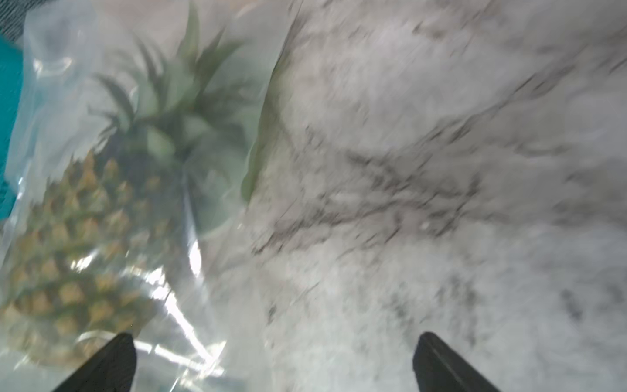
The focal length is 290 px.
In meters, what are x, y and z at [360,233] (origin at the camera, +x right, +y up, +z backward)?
(0.028, -0.021, -0.187)

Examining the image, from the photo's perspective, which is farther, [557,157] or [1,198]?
[1,198]

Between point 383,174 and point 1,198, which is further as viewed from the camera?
point 1,198

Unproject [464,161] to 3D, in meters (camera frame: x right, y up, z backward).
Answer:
(0.082, 0.018, -0.174)

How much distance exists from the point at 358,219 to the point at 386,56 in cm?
10.1

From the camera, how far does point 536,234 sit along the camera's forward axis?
0.521 feet

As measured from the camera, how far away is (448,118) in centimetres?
18.0

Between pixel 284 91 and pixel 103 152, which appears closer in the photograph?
pixel 103 152

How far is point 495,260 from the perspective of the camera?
16.3cm

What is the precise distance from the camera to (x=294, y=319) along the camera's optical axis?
19.3cm

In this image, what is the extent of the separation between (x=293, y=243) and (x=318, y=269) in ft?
0.078

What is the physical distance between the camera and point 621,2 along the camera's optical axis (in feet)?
0.528

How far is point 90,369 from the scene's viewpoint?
7.1cm

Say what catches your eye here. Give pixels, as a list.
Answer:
- zip-top bag [212,295]

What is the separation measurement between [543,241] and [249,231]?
0.552 ft

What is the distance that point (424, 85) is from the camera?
187 mm

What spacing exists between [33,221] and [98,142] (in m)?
0.059

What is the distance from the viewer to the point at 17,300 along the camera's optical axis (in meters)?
0.154
